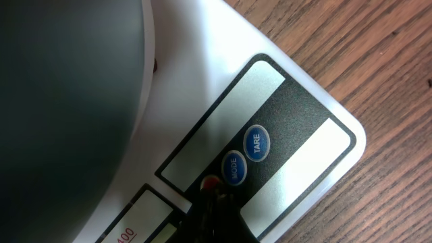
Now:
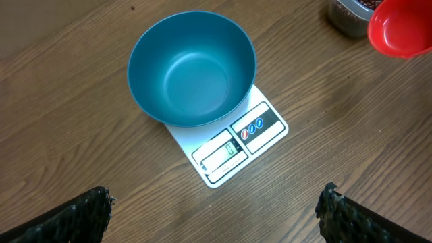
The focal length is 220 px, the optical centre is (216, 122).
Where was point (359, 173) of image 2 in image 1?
out of view
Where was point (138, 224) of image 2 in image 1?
out of view
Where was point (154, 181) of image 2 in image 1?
out of view
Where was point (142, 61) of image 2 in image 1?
out of view
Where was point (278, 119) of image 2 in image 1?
[326, 115]
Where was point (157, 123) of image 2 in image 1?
out of view
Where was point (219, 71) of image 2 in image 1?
out of view
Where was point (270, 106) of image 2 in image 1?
[288, 70]
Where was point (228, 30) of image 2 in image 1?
out of view
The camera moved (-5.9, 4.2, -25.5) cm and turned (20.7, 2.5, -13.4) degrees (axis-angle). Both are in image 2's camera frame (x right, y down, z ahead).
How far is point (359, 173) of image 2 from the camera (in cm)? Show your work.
In image 1: out of view, so can't triangulate
Depth by eye ≈ 32.4 cm
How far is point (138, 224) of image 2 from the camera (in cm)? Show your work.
In image 1: out of view, so can't triangulate
Depth by eye ≈ 32.4 cm
